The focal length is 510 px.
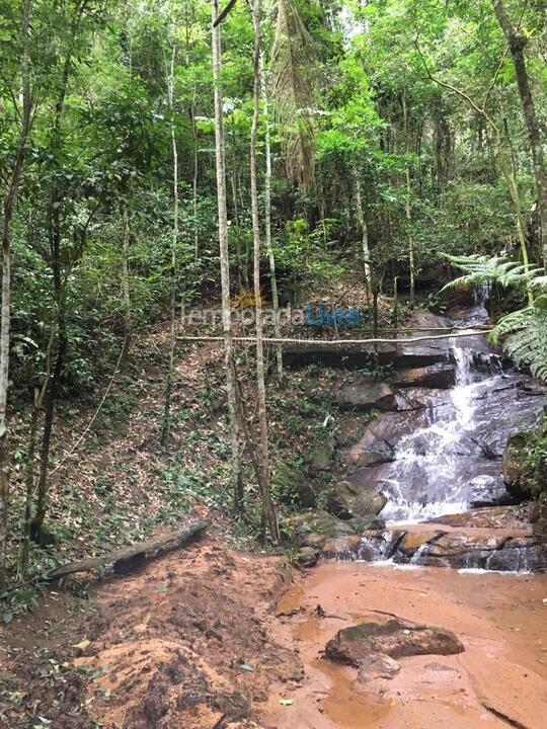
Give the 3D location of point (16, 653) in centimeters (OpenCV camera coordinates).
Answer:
(-210, 236, 418)

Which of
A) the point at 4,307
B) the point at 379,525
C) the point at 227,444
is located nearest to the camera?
the point at 4,307

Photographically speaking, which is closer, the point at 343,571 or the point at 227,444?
the point at 343,571

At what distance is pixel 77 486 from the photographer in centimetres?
772

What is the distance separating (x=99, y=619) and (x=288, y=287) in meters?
10.9

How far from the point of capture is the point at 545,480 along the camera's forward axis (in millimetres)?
8078

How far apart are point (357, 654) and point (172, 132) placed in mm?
5801

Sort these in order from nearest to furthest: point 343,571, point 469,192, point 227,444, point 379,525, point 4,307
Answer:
point 4,307, point 343,571, point 379,525, point 227,444, point 469,192

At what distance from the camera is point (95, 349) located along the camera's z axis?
1095 cm

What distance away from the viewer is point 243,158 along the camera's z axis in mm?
16000

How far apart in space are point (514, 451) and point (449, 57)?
43.3ft

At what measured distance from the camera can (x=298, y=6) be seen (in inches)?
313

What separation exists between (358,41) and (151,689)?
598 inches

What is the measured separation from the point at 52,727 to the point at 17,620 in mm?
1523

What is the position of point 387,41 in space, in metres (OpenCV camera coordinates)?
(2.99, -8.50, 13.44)

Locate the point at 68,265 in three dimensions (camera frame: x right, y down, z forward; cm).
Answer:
(-220, -106, 548)

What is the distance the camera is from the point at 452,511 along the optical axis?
972cm

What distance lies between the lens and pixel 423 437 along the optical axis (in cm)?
1195

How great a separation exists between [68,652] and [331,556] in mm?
4754

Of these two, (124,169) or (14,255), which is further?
(14,255)

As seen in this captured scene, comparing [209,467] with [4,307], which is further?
[209,467]

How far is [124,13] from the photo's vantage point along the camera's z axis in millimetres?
9656

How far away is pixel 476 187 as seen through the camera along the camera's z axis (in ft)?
49.7
